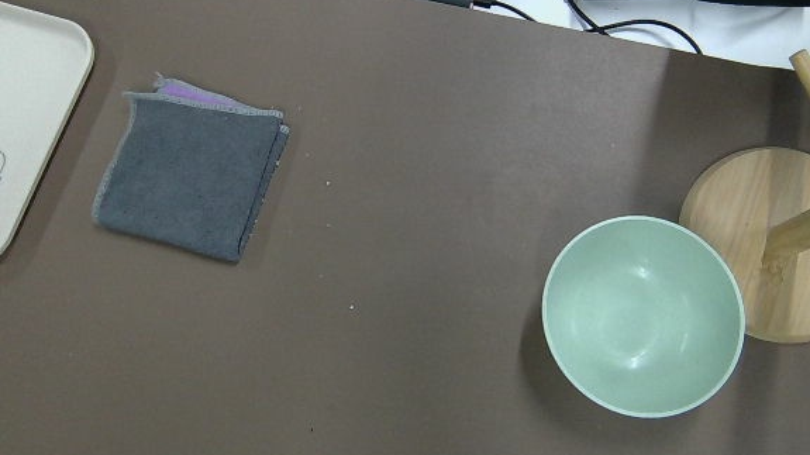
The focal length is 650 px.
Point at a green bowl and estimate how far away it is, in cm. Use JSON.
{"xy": [643, 312], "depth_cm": 47.6}
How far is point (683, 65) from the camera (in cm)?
53.9
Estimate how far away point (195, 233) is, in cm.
50.3
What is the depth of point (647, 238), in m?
0.461
